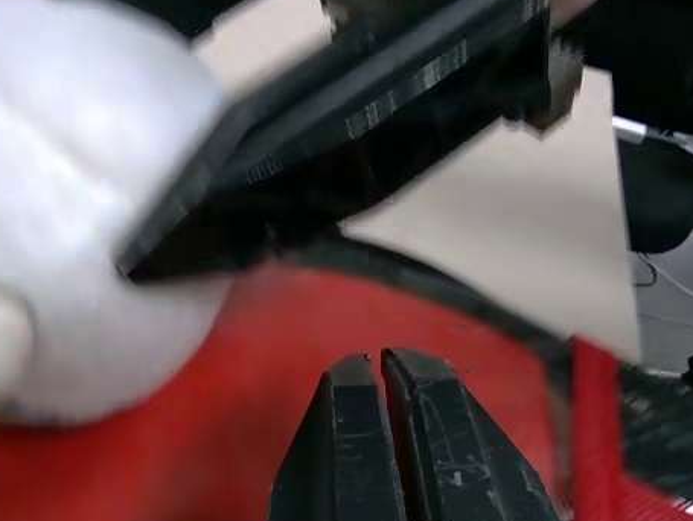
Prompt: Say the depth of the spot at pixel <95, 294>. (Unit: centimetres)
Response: 9.7 centimetres

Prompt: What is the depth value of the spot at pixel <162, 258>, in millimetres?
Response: 100 millimetres

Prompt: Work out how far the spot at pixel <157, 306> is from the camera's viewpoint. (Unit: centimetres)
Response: 10.7 centimetres

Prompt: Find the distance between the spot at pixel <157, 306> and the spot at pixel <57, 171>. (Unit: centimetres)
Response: 2.9 centimetres

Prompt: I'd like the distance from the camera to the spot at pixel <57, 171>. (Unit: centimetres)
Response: 9.3 centimetres

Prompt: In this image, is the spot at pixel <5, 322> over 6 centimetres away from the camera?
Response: yes

